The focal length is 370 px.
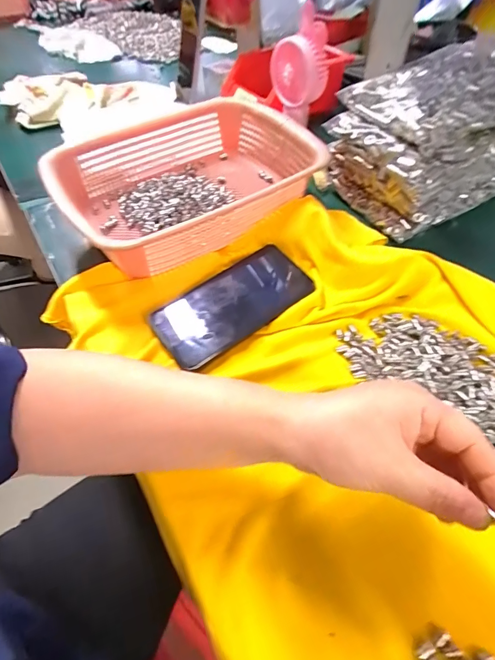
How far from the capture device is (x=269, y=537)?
25.8cm

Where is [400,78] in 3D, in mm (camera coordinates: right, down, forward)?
(169, -278, 407)

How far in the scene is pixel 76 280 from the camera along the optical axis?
0.39 meters

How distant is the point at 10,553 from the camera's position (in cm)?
38.3

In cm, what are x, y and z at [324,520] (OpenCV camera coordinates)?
(5.6, 13.7, 26.6)

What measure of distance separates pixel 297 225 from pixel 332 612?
0.34 m

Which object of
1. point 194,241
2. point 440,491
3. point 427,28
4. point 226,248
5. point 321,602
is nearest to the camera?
point 440,491

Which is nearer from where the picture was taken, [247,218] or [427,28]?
[247,218]

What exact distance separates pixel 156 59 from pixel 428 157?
0.70 meters

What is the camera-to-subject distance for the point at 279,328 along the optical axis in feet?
1.20

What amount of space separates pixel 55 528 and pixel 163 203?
0.39 metres

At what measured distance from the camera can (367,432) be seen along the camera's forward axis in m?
0.19

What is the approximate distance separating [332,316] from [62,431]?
0.847 feet

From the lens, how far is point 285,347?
35.6 centimetres

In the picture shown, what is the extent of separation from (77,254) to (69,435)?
0.885ft

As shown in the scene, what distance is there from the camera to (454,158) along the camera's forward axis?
1.241ft

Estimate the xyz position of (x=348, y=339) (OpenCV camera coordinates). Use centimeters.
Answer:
(9.8, 1.0, 35.9)

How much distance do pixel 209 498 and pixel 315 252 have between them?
263 millimetres

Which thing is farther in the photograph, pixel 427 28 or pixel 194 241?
pixel 427 28

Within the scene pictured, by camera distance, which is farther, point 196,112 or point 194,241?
point 196,112

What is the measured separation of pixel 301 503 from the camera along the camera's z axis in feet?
0.89

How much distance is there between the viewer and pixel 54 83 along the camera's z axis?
0.65 m

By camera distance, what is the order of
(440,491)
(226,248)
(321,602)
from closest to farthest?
(440,491), (321,602), (226,248)
